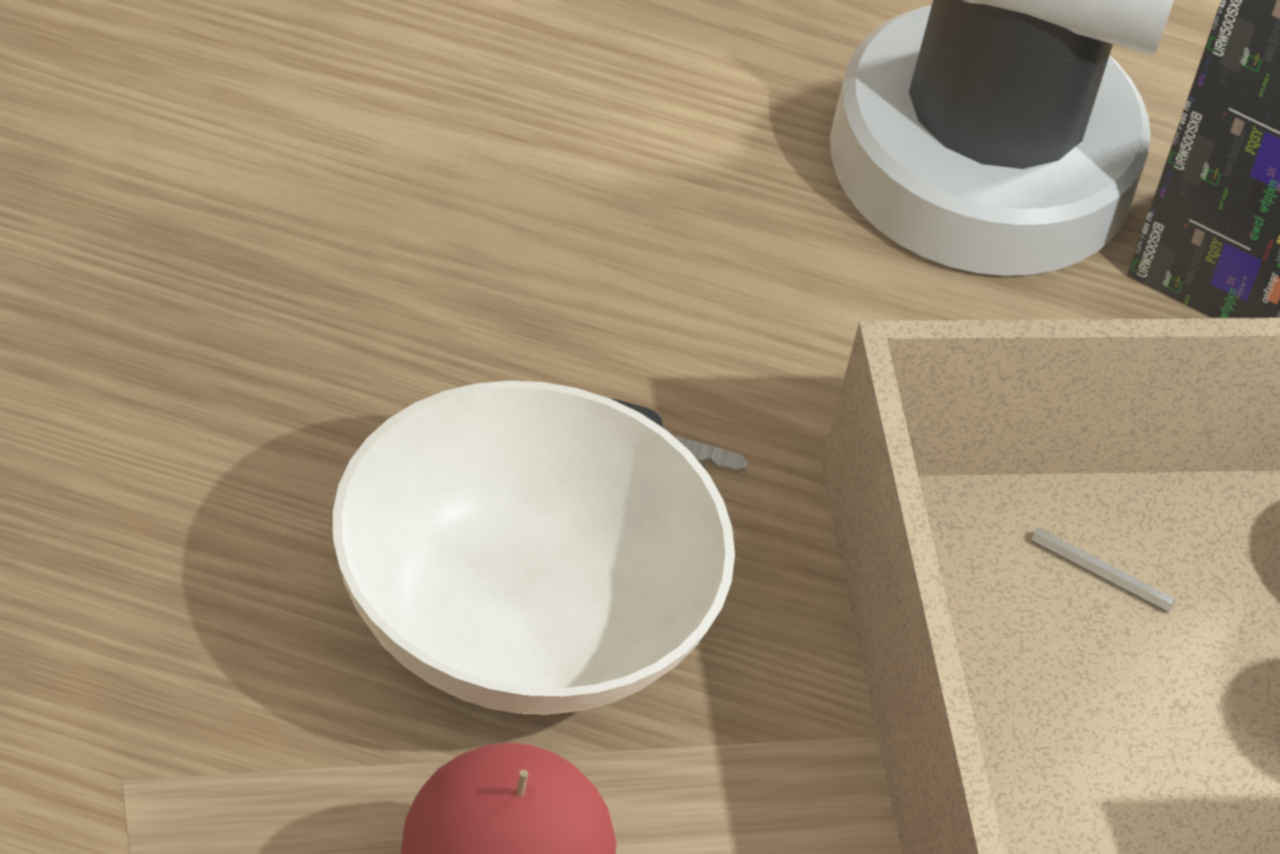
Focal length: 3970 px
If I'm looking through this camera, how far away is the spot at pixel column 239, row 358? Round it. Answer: 1.4 m
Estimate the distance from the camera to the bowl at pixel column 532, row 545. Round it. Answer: 1.3 m
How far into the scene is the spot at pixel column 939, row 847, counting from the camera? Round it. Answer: 1.2 m
